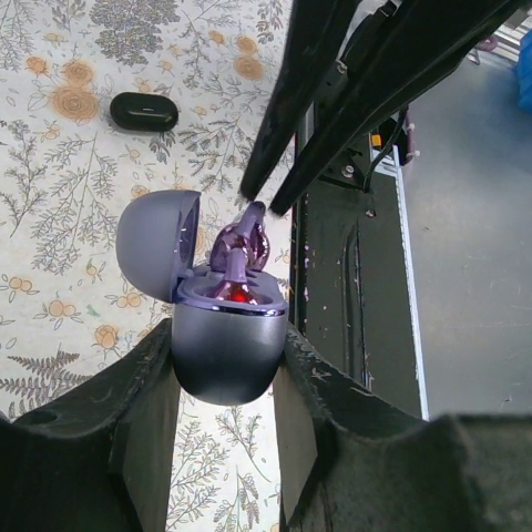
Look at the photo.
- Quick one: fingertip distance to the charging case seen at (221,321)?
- The gap is 47 millimetres.
